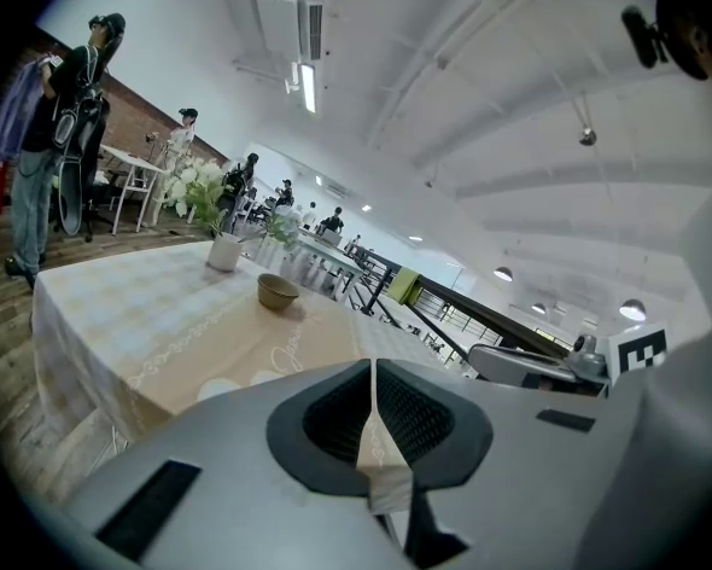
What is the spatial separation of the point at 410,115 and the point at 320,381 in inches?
138.37

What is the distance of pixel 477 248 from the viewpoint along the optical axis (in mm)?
4102

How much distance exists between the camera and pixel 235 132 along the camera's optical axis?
2.452 metres

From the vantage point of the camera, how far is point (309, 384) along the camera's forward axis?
80mm

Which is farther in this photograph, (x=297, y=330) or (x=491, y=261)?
(x=491, y=261)

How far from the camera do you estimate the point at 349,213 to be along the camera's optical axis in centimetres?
443.4

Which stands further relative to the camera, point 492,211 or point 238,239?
point 492,211

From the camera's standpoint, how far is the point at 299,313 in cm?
48.4

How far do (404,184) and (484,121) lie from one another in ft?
6.710

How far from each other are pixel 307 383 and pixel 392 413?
0.051 metres

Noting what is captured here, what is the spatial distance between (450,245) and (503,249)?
1.884 meters

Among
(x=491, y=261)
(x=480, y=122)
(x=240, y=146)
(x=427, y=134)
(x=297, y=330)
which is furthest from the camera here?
(x=491, y=261)

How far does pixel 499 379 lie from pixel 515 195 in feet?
13.529

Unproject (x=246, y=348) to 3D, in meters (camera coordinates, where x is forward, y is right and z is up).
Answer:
(0.270, -0.180, -0.105)

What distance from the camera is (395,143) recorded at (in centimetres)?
293.4

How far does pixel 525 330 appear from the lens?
1.674ft

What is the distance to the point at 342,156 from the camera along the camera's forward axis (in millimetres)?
3292

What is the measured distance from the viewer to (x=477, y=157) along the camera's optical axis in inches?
91.28

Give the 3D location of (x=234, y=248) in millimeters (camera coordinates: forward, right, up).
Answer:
(440, -329, 96)

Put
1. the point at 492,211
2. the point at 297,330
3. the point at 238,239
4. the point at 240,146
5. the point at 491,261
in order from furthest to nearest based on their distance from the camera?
the point at 491,261 → the point at 492,211 → the point at 240,146 → the point at 238,239 → the point at 297,330

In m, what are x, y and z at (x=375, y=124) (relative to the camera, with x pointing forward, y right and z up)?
(2.552, 0.313, 2.849)

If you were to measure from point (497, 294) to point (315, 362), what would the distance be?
19.825 feet
